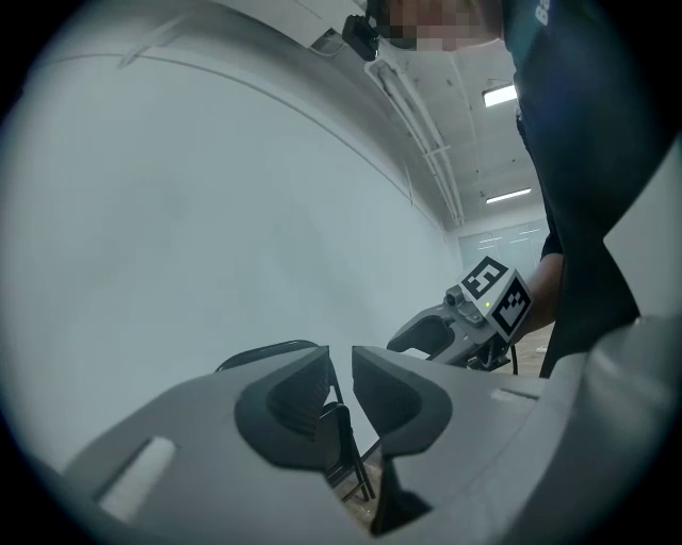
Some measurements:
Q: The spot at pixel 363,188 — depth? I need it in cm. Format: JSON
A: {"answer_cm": 97.1}
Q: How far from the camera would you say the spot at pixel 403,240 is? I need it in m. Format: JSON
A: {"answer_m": 1.306}
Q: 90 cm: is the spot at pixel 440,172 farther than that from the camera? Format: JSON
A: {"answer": true}
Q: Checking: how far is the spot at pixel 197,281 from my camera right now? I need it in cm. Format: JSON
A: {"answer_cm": 34.3}
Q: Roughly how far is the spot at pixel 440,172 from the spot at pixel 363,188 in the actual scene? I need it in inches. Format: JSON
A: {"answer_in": 67.4}
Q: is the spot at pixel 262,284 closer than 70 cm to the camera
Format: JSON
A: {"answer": true}
